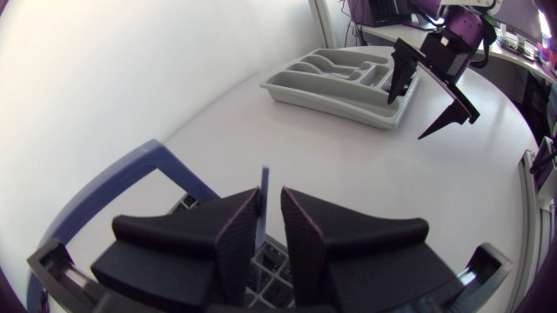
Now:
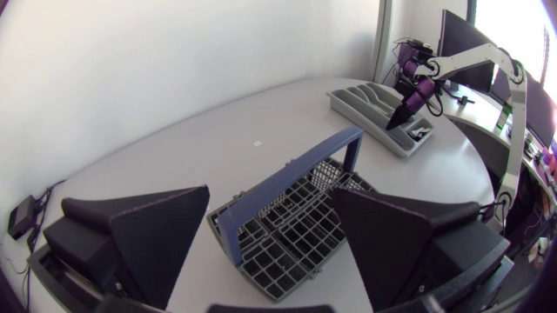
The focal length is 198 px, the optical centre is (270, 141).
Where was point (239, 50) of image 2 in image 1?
[152, 82]
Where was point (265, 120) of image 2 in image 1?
[198, 149]
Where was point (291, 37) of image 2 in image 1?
[209, 41]
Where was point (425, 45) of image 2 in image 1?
out of view
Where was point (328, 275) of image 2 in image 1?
out of view
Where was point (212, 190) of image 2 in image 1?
hidden
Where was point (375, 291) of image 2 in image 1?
on the gripper
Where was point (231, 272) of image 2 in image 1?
out of view
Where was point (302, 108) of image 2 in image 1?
[240, 116]
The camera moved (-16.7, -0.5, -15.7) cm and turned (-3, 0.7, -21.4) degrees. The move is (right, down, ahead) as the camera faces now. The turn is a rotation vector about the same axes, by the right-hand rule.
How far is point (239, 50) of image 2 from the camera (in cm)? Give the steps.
Match in image 1: (152, 82)
Lens distortion: too large to triangulate
Estimated depth ~ 66.3 cm
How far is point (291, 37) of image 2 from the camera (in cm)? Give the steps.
Match in image 1: (209, 41)
Lens distortion: too large to triangulate
Estimated depth ~ 76.4 cm
